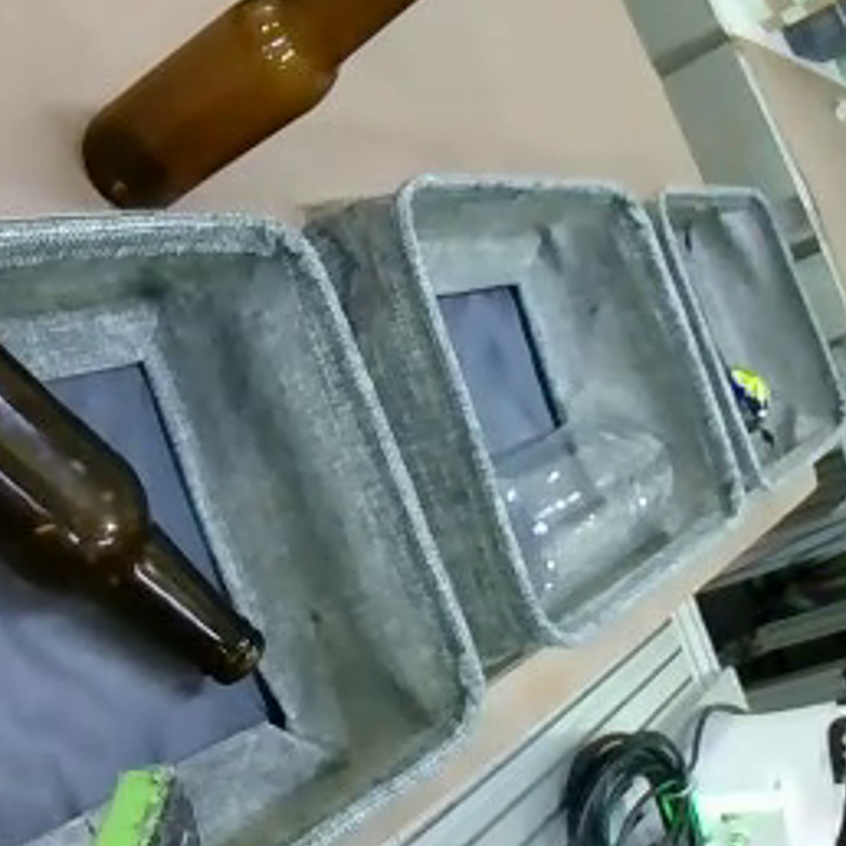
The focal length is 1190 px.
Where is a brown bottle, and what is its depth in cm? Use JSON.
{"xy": [257, 67], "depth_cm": 44.7}
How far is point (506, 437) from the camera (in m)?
0.689
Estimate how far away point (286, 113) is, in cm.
46.7
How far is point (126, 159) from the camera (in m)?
0.503
